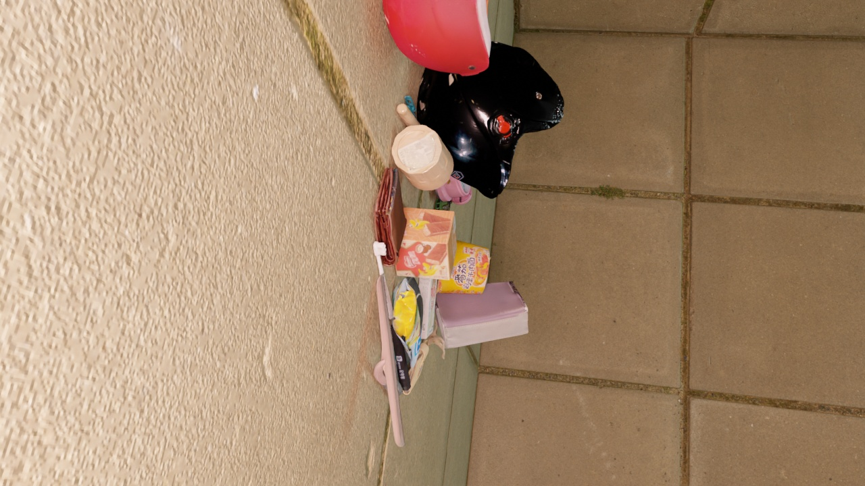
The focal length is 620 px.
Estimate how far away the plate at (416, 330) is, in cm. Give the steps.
Edges: (412, 277), (416, 357)
Real span: about 15.2 cm
Span in the image = sqrt((416 - 412)^2 + (357 - 277)^2) = 80 px
Distance = focal length * real span / span in the image = 620 * 15.2 / 80 = 117.8 cm
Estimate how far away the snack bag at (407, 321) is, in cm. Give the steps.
Edges: (410, 277), (410, 364)
Real span: about 14.0 cm
Span in the image = 364 - 277 = 87 px
Distance = focal length * real span / span in the image = 620 * 14.0 / 87 = 99.8 cm
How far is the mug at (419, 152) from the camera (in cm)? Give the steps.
Edges: (396, 107), (452, 171)
Real span: about 13.8 cm
Span in the image = sqrt((452 - 396)^2 + (171 - 107)^2) = 85 px
Distance = focal length * real span / span in the image = 620 * 13.8 / 85 = 100.7 cm
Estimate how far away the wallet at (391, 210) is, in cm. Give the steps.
Edges: (386, 167), (393, 265)
Real span: about 14.8 cm
Span in the image = sqrt((393 - 386)^2 + (265 - 167)^2) = 98 px
Distance = focal length * real span / span in the image = 620 * 14.8 / 98 = 93.6 cm
